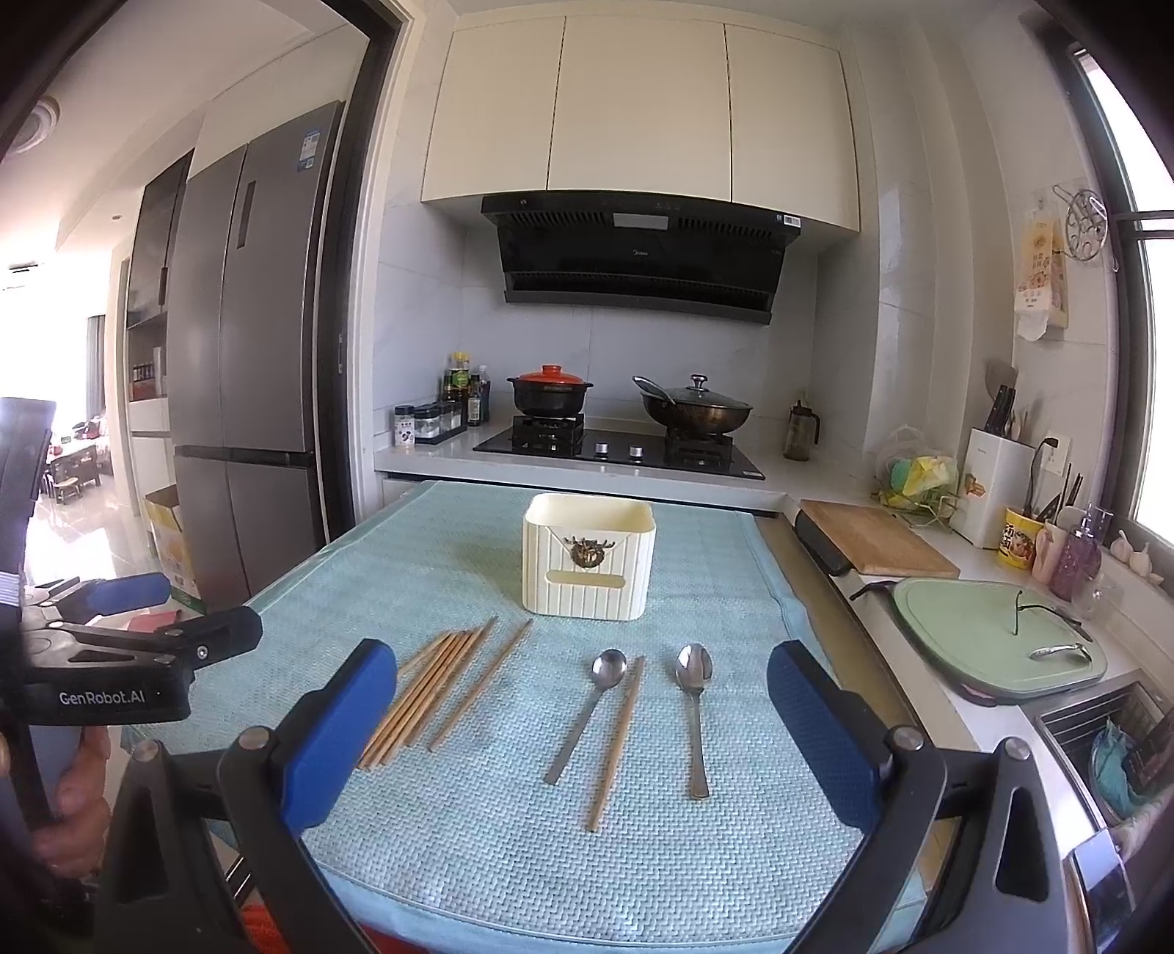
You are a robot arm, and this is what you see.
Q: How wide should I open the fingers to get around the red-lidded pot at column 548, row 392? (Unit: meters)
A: Approx. 0.206 meters.
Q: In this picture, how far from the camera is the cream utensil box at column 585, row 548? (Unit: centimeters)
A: Approx. 53.8 centimeters.
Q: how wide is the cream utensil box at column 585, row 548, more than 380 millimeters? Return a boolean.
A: False
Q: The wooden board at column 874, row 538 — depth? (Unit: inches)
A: Approx. 26.3 inches.
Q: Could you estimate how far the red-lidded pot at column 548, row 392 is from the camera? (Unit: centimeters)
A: Approx. 122.5 centimeters.
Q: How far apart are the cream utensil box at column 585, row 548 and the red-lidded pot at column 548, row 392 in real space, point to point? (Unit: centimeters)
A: Approx. 78.7 centimeters.
